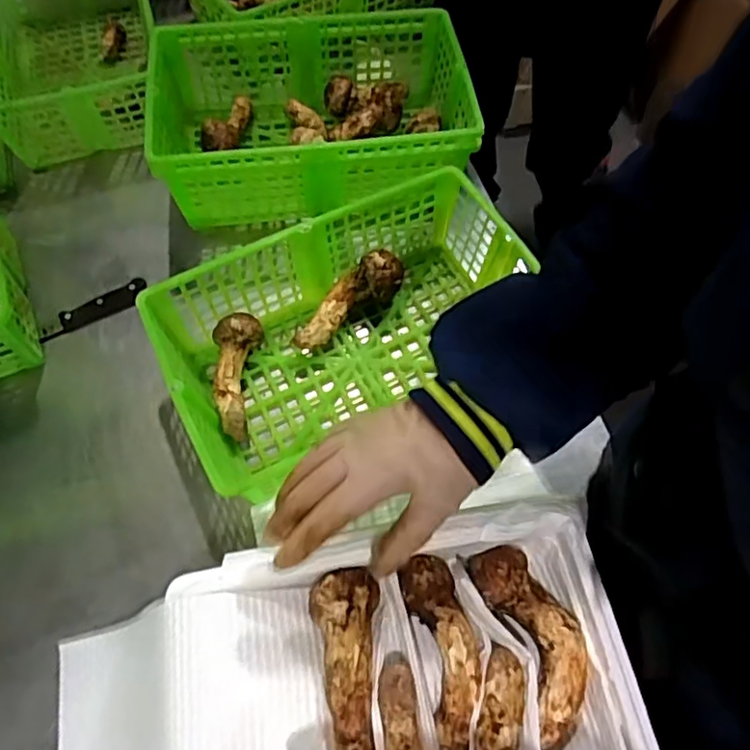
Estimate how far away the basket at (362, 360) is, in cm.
59.3
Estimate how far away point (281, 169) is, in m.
0.635
